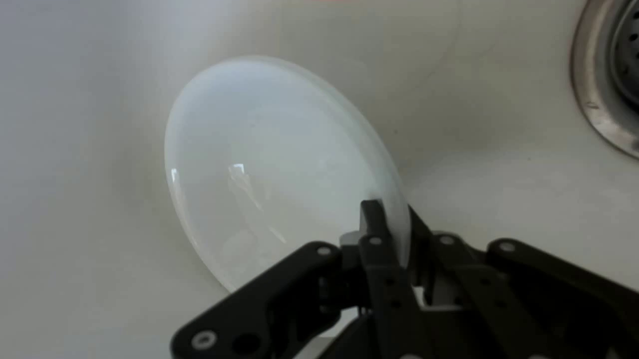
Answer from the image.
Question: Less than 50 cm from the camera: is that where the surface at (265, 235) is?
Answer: yes

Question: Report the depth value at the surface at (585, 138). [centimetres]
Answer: 16.9

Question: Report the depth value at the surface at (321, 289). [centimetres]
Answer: 11.8

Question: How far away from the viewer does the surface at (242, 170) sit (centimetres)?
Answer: 21.2

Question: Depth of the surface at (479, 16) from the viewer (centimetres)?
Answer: 16.2

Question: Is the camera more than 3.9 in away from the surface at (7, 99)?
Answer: yes

